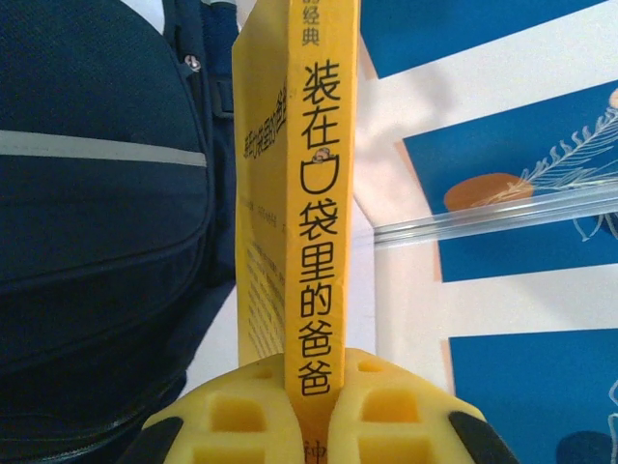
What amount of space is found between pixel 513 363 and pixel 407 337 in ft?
0.615

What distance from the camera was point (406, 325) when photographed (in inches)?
29.86

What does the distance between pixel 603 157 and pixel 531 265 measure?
0.716ft

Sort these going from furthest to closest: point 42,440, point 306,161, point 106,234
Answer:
point 106,234
point 42,440
point 306,161

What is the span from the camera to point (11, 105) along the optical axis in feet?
0.505

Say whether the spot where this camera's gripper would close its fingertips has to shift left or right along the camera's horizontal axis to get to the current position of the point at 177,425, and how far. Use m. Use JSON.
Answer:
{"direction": "left", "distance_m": 0.023}

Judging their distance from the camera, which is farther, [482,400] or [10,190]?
[482,400]

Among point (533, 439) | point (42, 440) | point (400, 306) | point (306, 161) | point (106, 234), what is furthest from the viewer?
point (400, 306)

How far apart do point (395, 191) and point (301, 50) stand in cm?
69.6

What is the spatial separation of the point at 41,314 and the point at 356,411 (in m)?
0.150

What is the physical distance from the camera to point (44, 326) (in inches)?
6.22

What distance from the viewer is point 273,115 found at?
0.090m

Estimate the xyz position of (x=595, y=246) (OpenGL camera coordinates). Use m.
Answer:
(0.518, -0.029, -0.681)

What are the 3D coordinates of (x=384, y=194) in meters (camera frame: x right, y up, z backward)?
(0.146, 0.068, -0.743)

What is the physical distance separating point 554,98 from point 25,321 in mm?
635

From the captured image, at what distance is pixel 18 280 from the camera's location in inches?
5.65

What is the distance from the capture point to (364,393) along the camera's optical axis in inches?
2.76

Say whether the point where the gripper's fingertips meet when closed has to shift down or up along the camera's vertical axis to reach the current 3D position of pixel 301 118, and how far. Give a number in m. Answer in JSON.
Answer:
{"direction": "up", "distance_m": 0.053}

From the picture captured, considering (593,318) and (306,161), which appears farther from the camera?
(593,318)

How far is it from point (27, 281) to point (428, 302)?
71.9cm

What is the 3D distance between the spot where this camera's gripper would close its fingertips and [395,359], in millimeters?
697

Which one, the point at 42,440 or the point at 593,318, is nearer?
the point at 42,440

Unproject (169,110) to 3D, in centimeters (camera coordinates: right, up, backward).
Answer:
(-8.9, 7.5, -23.9)

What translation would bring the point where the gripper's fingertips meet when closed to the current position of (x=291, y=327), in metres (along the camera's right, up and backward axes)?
(-0.005, 0.017, 0.022)

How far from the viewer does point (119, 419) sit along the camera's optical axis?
17.4cm

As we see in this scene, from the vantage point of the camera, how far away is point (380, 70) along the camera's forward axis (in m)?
0.505

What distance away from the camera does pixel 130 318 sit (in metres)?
0.200
